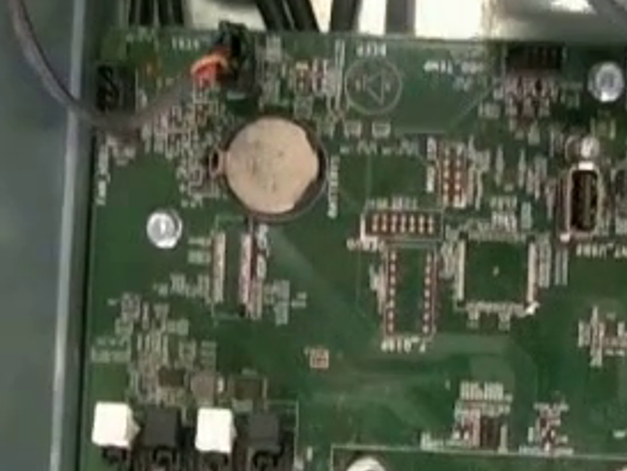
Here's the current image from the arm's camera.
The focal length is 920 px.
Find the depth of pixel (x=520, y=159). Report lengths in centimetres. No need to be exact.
The depth is 19cm.
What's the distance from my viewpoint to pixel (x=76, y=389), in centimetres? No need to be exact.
21cm from the camera.
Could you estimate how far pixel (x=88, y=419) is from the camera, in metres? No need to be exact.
Depth: 0.20m.
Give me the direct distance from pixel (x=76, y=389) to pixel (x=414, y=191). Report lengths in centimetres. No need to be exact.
The distance is about 8cm.
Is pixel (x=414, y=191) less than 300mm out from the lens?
Yep
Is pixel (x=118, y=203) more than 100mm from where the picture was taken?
Yep
